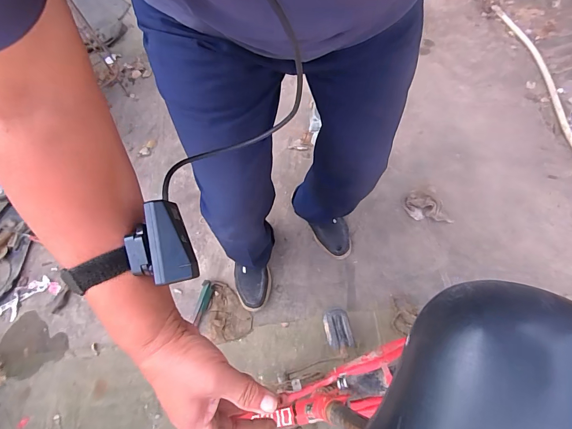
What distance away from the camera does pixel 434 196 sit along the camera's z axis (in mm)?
1039

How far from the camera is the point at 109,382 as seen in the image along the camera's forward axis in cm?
88.3

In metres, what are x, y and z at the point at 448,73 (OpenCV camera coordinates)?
(0.621, -0.538, 1.276)

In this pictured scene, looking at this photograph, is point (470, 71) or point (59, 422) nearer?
point (59, 422)

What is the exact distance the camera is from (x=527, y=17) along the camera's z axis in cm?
137.6

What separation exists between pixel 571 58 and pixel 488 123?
0.422 m

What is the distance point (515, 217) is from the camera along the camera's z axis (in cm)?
101.1

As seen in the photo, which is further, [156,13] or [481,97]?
[481,97]

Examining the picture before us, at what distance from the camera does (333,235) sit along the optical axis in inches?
38.65

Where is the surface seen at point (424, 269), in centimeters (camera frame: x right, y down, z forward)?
(41.2, 16.4, 99.9)

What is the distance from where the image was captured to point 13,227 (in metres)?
1.064

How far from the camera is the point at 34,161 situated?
23.0 cm

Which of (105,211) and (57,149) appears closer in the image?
(57,149)

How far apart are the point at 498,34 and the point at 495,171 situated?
2.248 ft

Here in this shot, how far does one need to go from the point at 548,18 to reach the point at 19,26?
1810mm

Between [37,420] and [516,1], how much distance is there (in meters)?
2.196

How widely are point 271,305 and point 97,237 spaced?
734 mm

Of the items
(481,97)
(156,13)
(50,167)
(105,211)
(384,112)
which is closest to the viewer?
(50,167)

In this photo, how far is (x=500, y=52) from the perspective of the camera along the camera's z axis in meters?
1.313

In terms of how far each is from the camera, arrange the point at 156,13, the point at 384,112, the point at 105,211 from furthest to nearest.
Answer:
1. the point at 384,112
2. the point at 156,13
3. the point at 105,211

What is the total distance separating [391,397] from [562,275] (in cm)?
100.0

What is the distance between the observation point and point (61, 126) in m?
0.236

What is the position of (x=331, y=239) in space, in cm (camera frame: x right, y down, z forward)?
(13.3, 7.3, 97.6)
